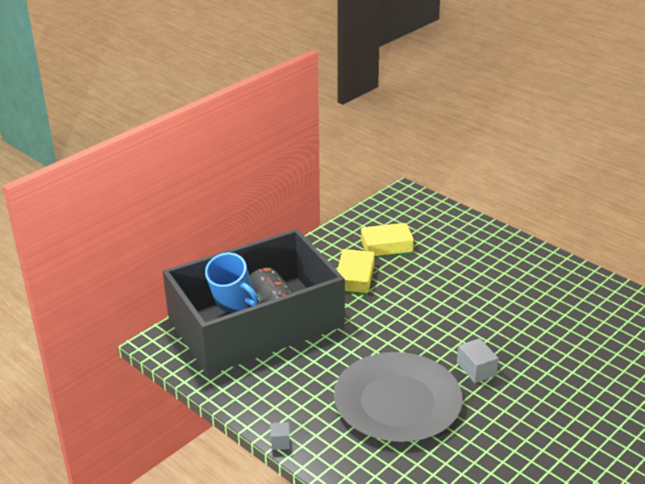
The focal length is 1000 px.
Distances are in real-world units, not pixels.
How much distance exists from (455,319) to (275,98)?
0.783 metres

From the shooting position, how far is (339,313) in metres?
1.980

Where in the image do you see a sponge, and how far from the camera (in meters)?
(356, 271), 2.093 meters

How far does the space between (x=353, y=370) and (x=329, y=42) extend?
337.3cm

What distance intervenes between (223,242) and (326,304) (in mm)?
659

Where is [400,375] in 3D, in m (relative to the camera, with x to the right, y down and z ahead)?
(0.147, 0.251, 1.879)

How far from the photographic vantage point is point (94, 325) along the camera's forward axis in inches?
91.28

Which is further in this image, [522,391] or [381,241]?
[381,241]

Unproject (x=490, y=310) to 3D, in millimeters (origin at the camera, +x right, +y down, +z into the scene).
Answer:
(344, 141, 2042)

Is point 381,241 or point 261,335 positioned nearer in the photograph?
point 261,335

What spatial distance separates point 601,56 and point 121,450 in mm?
3273

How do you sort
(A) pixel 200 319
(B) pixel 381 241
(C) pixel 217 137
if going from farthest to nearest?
(C) pixel 217 137 > (B) pixel 381 241 > (A) pixel 200 319

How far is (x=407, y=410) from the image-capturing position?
1803 mm

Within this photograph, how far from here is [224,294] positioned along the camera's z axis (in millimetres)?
1915

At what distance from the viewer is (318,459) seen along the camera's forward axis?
5.620 ft

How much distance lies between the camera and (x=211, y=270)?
6.383 feet

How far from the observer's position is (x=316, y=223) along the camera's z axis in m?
2.806

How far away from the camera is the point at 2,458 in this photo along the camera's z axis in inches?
107.34
